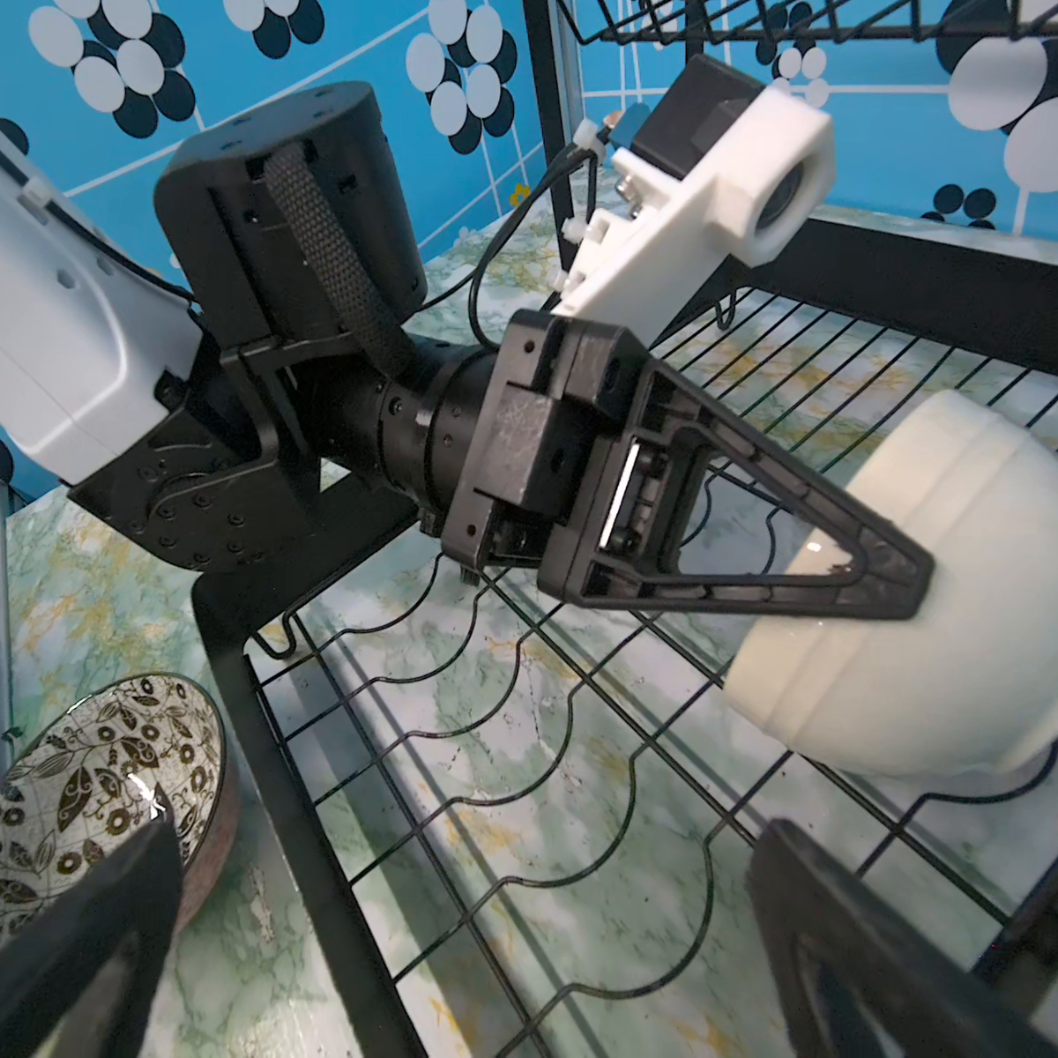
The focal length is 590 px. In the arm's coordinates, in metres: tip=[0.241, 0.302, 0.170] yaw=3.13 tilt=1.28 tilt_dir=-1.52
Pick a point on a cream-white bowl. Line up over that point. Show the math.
Cream-white bowl: pixel (981, 659)
Where the gripper would land: (557, 1027)
Error right in the picture ≈ 0.117 m
Error up in the picture ≈ 0.045 m
Picture right, in the arm's axes = (cos(yaw), sin(yaw)) = (cos(3.13), sin(3.13)) = (-1.000, 0.012)
Picture up, in the arm's axes = (-sin(yaw), cos(yaw)) = (-0.012, -1.000)
Move = error right * picture right + error up * picture up = 0.117 * (-1.000, 0.012) + 0.045 * (-0.012, -1.000) = (-0.118, -0.044) m
Goal = tip + move = (0.241, 0.302) + (-0.118, -0.044) = (0.123, 0.258) m
Distance to move = sqrt((-0.118)^2 + (-0.044)^2) = 0.126 m
Lined up already (within 0.02 m)? 0.126 >= 0.02, so no
